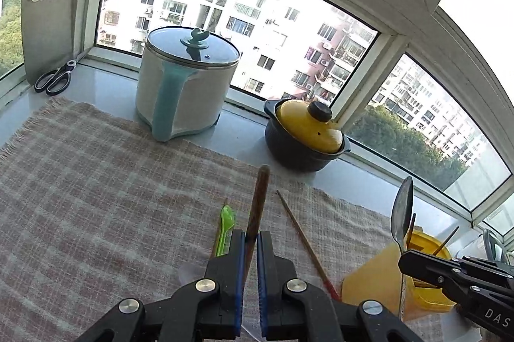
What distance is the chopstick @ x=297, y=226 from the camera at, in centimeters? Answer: Estimated at 38.7 centimeters.
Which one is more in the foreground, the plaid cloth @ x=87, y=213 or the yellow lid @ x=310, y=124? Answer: The plaid cloth, by the look of it.
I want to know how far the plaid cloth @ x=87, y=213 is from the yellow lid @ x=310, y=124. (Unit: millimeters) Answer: I'd say 393 millimeters.
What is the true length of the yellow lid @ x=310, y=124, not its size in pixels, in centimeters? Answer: I'd put the yellow lid @ x=310, y=124 at 14.2 centimeters.
